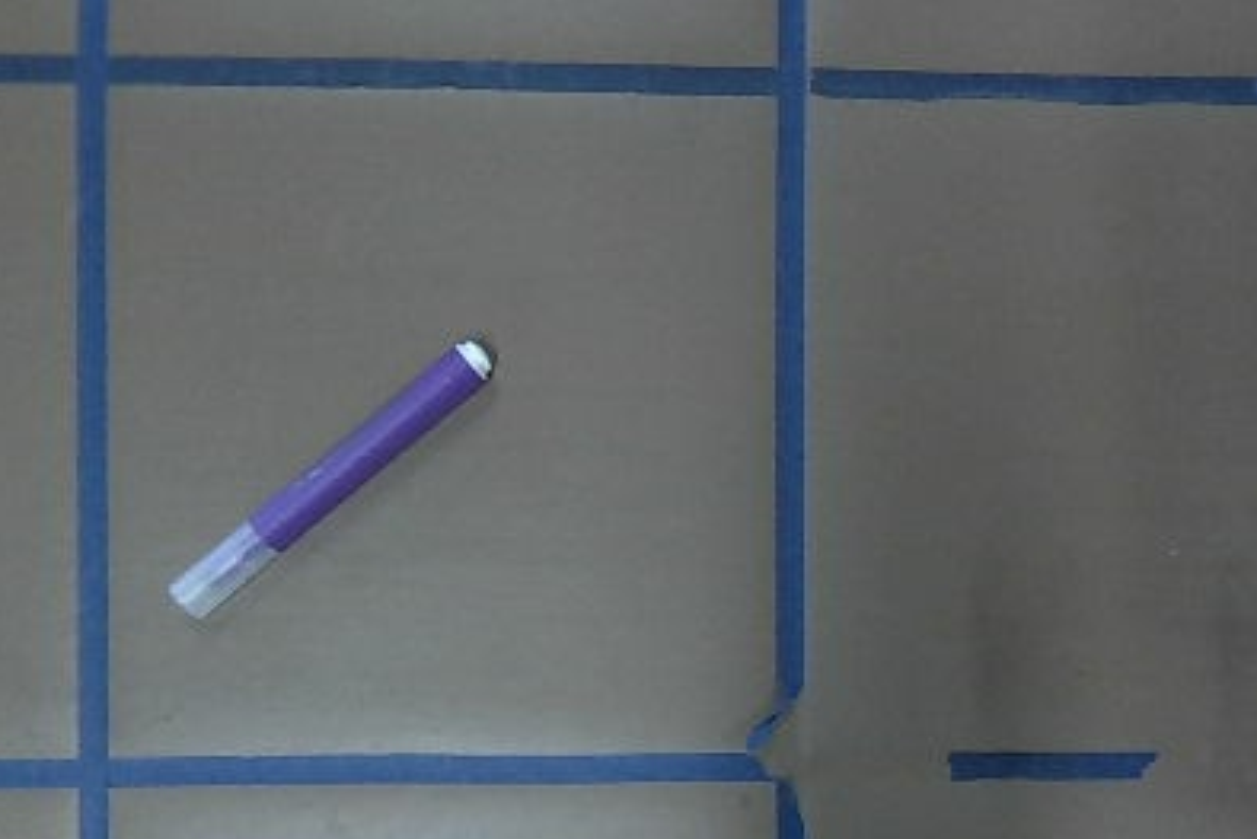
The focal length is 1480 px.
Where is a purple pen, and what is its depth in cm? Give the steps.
Location: (461, 371)
Opposite edges: (179, 605), (489, 349)
Apparent size = √((489 - 179)² + (605 - 349)²) = 402 px
Real size ≈ 13.7 cm
Distance = focal length × real size / apparent size = 1480 × 13.7 / 402 = 50.4 cm
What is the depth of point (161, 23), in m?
0.51
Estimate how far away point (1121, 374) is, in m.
0.52
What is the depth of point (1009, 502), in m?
0.52
